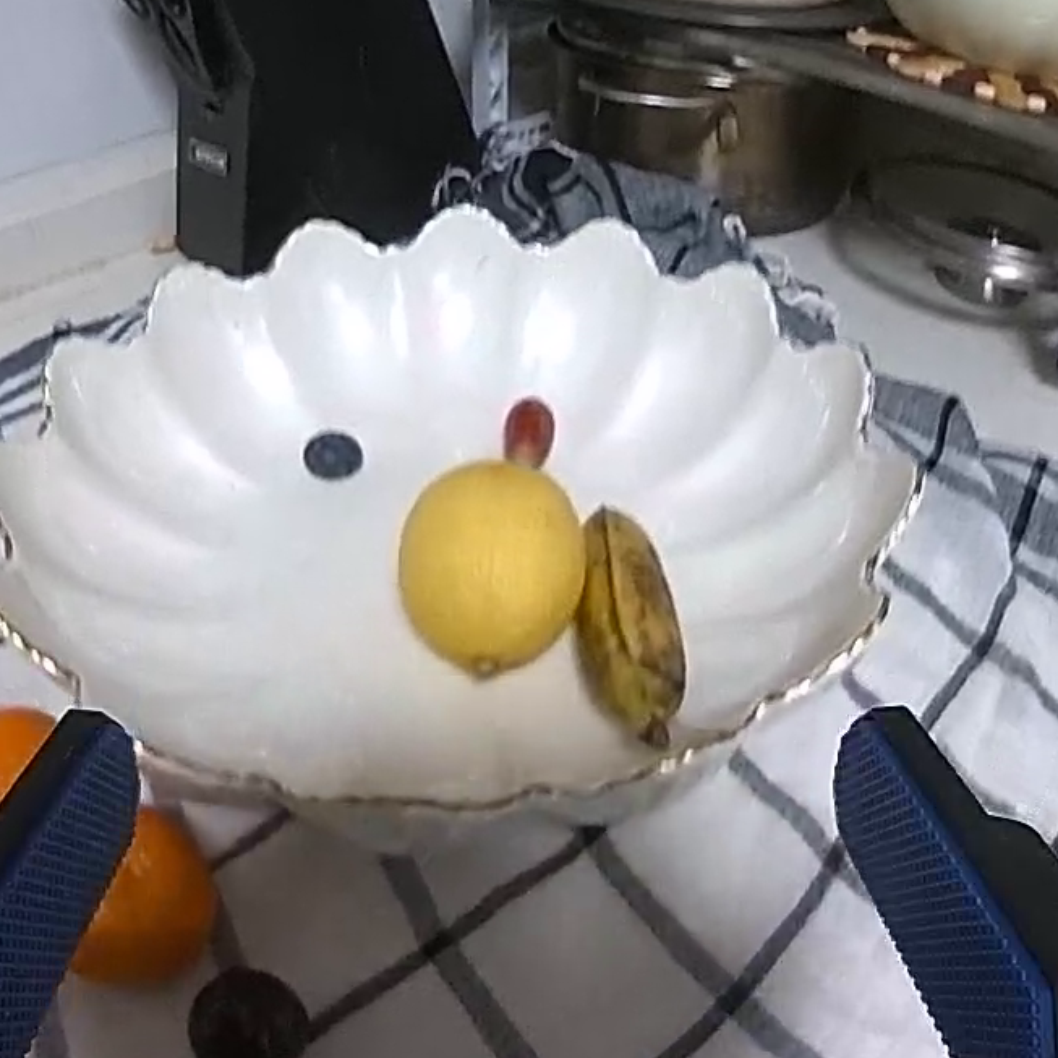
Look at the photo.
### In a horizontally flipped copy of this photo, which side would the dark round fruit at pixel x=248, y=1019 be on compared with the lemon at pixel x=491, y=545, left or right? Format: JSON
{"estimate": "right"}

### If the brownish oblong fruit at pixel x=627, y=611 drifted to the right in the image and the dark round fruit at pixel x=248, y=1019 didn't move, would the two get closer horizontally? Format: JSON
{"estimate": "no"}

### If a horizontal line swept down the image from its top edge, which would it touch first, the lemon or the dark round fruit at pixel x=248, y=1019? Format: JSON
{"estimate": "the lemon"}

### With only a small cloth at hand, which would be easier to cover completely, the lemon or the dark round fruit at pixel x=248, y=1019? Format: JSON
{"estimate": "the dark round fruit"}

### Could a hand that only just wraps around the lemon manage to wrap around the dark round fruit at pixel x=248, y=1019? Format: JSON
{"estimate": "yes"}

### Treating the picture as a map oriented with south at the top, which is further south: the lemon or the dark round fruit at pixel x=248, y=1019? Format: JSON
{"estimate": "the lemon"}

